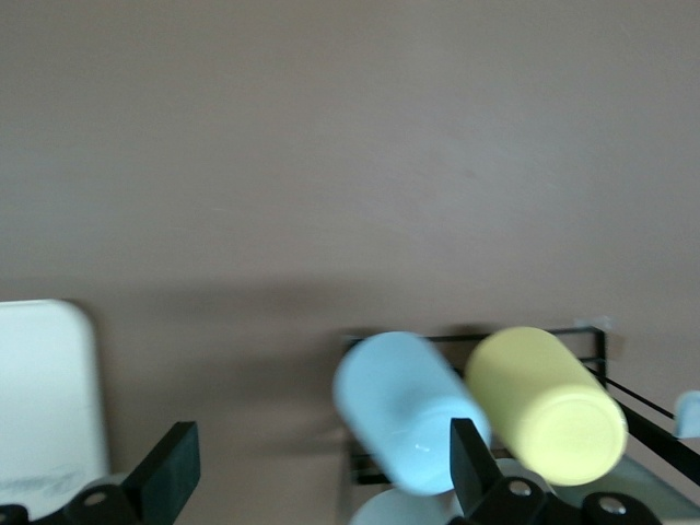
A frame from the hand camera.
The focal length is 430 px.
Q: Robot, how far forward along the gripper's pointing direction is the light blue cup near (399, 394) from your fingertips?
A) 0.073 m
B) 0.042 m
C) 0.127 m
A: A)
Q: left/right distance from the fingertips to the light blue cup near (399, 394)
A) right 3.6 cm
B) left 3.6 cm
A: A)
